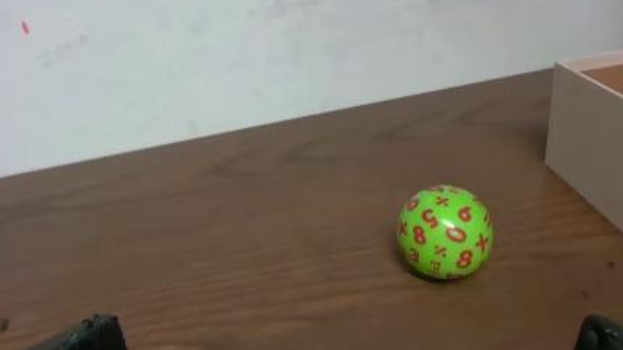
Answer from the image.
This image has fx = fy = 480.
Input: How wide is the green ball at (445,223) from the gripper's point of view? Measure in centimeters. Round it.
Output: 6 cm
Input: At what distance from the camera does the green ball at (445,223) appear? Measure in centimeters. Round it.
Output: 31 cm
